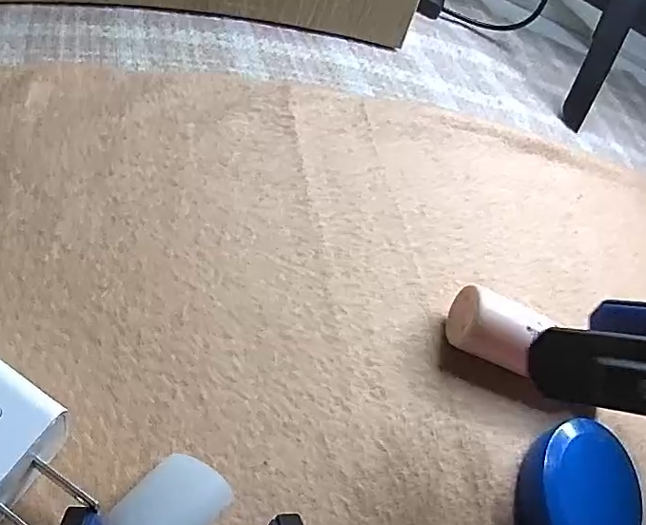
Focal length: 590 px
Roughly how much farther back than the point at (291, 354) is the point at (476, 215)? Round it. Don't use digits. Seven centimetres
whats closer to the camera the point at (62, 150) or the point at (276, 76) The point at (62, 150)
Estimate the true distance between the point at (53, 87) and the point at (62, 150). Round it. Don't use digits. Three centimetres
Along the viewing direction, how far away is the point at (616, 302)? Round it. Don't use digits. Nineteen centimetres
